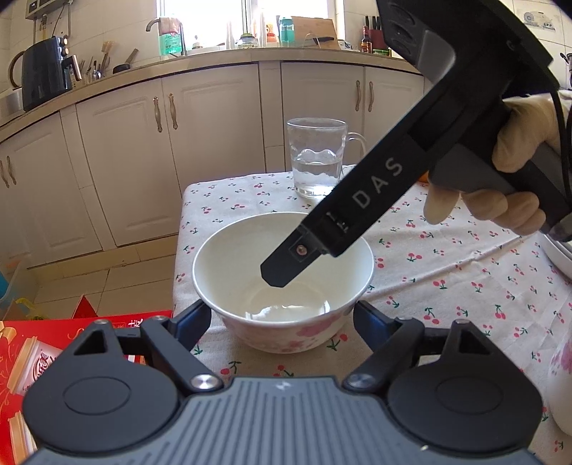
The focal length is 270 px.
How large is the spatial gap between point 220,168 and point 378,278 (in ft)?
3.097

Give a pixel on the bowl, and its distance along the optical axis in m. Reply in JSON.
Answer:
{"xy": [286, 303], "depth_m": 0.187}

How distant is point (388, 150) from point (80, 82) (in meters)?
1.341

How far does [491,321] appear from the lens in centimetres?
16.2

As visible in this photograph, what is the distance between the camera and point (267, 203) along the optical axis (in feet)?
1.106

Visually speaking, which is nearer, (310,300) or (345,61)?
(310,300)

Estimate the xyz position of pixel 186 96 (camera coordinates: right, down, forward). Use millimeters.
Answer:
(-360, -536, 839)

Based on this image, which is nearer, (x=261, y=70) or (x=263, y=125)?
(x=261, y=70)

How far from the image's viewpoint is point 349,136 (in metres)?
0.322

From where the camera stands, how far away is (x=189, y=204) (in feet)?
1.136

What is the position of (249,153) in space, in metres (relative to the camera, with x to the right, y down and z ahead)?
(-0.138, -0.352, 1.039)

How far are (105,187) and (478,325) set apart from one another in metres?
1.204

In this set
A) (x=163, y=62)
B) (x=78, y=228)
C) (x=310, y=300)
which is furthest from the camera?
(x=78, y=228)

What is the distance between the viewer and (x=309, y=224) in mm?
98

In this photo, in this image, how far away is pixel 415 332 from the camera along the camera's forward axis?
8.6 centimetres

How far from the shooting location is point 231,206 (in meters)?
0.333

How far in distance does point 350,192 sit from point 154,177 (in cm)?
106.4

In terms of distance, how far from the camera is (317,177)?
334 mm
